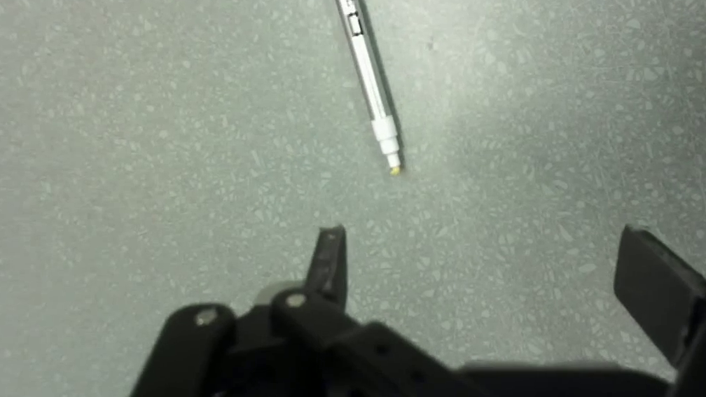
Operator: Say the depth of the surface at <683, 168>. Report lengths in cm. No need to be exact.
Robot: around 21 cm
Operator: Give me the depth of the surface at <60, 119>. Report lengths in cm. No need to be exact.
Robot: around 34 cm
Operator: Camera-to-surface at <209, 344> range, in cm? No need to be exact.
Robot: around 10 cm
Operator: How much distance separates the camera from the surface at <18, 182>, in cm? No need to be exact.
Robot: around 37 cm
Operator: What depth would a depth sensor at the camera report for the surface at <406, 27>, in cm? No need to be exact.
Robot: around 24 cm
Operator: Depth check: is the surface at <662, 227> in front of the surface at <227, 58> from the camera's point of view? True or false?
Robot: true
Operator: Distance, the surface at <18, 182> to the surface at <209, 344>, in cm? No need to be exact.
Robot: around 34 cm
